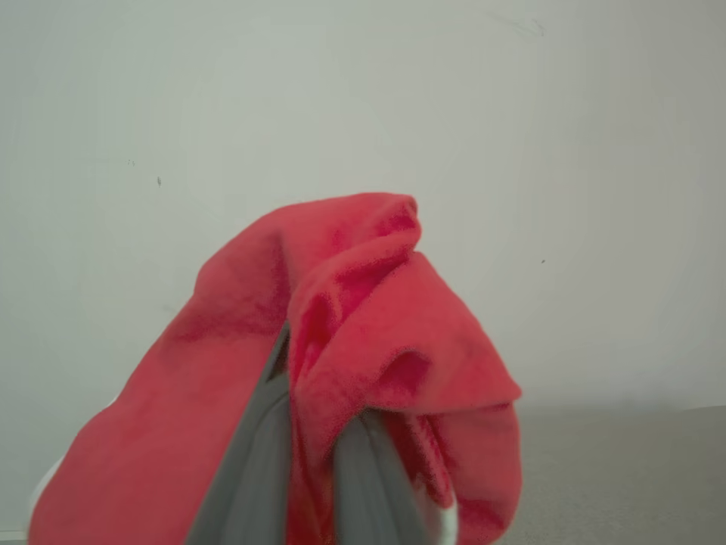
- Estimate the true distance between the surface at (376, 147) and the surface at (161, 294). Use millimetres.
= 310
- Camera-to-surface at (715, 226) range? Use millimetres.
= 613
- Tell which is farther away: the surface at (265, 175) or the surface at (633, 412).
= surface at (633, 412)
